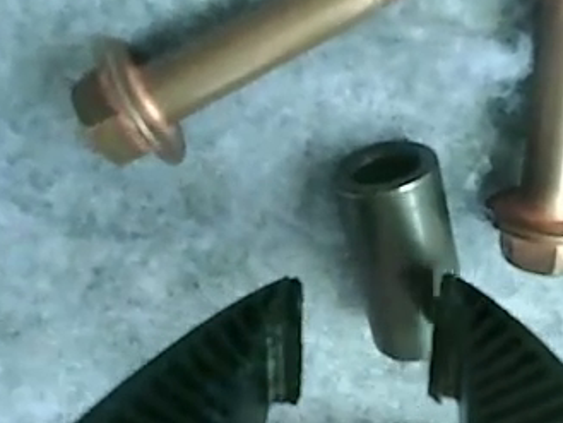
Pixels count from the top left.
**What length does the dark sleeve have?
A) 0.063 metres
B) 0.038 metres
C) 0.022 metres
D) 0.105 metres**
B)

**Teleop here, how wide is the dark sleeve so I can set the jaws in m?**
0.017 metres

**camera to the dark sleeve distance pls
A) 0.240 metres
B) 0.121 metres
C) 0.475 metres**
B)

